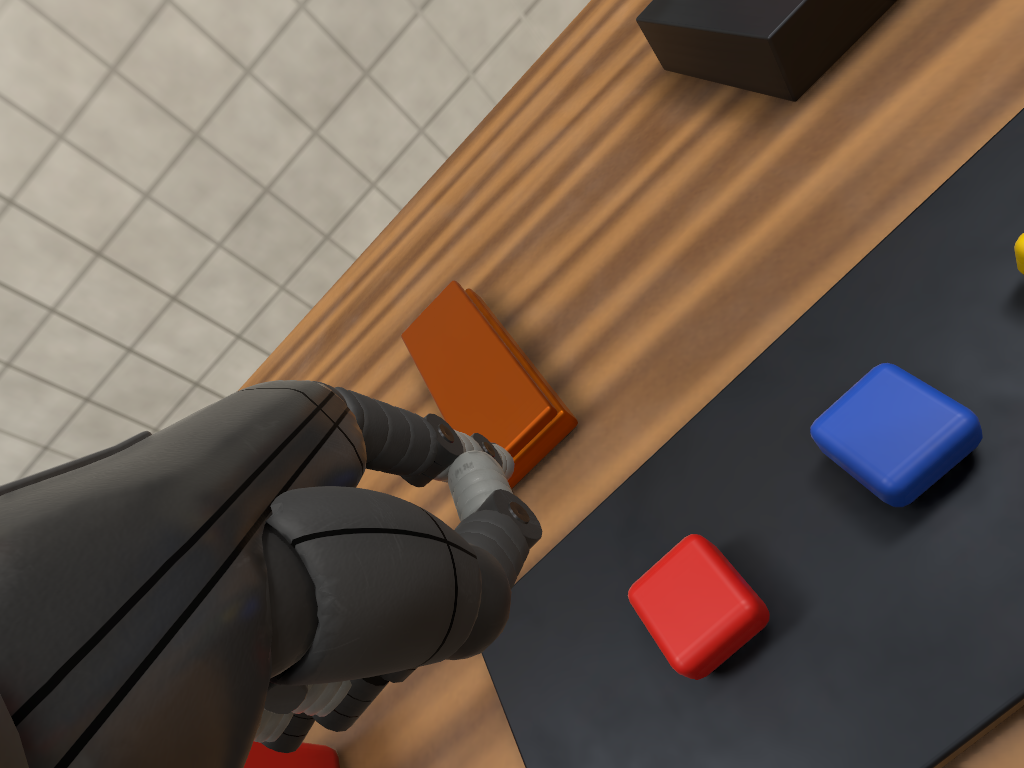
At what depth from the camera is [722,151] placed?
1.348ft

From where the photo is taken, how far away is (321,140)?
2.430m

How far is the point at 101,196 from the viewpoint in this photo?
2255 millimetres

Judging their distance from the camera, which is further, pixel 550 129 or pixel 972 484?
pixel 550 129

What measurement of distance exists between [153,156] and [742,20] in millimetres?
2444

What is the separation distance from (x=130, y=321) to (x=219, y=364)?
386mm

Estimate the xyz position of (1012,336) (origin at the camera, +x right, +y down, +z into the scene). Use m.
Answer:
(0.193, -0.018, 0.236)

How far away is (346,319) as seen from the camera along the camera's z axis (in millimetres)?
654

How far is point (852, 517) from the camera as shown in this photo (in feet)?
0.789

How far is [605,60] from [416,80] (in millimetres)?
2127

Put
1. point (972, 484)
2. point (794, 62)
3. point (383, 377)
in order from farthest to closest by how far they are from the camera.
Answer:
point (383, 377) > point (794, 62) > point (972, 484)

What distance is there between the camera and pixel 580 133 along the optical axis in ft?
1.767

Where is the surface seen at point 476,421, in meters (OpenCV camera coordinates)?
(-0.022, 0.024, 0.387)

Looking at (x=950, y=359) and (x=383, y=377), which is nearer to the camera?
(x=950, y=359)

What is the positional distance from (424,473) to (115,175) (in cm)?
264.5

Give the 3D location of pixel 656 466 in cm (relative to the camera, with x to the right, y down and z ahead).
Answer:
(7.2, 4.1, 30.8)

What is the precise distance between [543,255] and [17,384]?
285.7 cm

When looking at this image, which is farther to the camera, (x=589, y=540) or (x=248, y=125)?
(x=248, y=125)

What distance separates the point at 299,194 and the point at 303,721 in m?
2.666

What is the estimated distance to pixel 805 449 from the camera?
0.265 meters

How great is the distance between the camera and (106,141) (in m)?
2.173

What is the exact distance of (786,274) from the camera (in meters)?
0.330

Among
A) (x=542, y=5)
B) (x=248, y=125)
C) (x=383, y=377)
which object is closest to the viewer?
(x=383, y=377)
